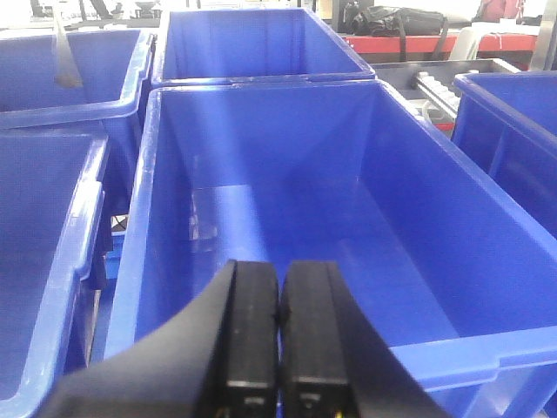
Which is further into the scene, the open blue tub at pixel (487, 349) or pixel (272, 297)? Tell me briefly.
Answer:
The open blue tub at pixel (487, 349) is more distant.
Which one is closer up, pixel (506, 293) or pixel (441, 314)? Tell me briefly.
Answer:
Pixel (506, 293) is in front.
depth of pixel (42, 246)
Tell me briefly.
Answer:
I'd say 0.560 metres.
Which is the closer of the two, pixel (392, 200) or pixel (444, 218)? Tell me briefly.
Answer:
Pixel (444, 218) is in front.
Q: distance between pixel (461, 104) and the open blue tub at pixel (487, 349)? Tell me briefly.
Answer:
Looks like 0.492 metres.
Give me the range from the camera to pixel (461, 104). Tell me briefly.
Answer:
Its depth is about 0.678 metres.
